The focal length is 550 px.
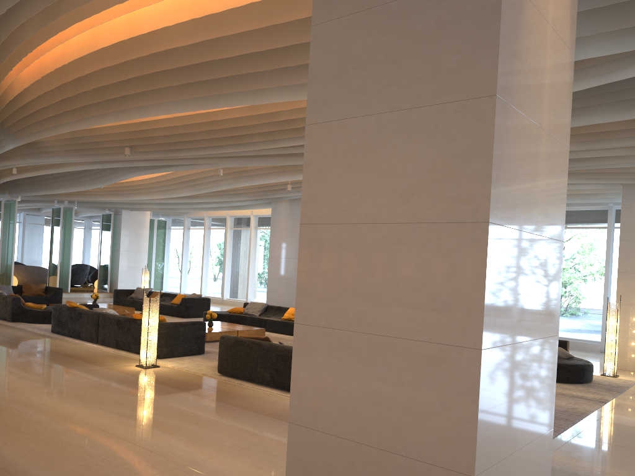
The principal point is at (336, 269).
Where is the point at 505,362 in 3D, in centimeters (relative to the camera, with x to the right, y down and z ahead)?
(91, 50, 294)

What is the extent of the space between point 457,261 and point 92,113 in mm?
6791

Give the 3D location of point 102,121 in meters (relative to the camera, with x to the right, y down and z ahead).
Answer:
(-3.39, -2.15, 7.95)

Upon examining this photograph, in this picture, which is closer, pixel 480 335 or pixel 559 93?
pixel 480 335

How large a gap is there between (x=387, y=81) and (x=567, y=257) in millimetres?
12103

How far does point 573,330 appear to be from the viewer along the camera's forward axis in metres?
13.7

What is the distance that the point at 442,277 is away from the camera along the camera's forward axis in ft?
9.31

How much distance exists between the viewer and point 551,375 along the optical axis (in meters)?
3.58

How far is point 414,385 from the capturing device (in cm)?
291

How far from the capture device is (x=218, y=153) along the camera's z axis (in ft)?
32.1

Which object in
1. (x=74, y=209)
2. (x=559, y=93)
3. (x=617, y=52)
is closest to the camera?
(x=559, y=93)

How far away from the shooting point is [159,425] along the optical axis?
17.5ft

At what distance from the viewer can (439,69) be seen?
289 cm

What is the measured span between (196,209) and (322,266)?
58.7 feet

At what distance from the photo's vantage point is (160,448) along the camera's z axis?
4674mm

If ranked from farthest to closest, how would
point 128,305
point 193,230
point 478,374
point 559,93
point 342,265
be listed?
point 193,230
point 128,305
point 559,93
point 342,265
point 478,374

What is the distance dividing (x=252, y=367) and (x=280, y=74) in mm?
3722

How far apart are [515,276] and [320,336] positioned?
1176mm

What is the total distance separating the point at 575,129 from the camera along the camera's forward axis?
7593 mm

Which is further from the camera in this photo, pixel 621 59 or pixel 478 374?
pixel 621 59

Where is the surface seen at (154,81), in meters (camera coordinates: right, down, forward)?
(-2.20, -2.28, 6.66)

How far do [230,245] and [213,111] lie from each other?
43.8 feet

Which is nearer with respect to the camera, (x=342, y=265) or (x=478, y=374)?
(x=478, y=374)
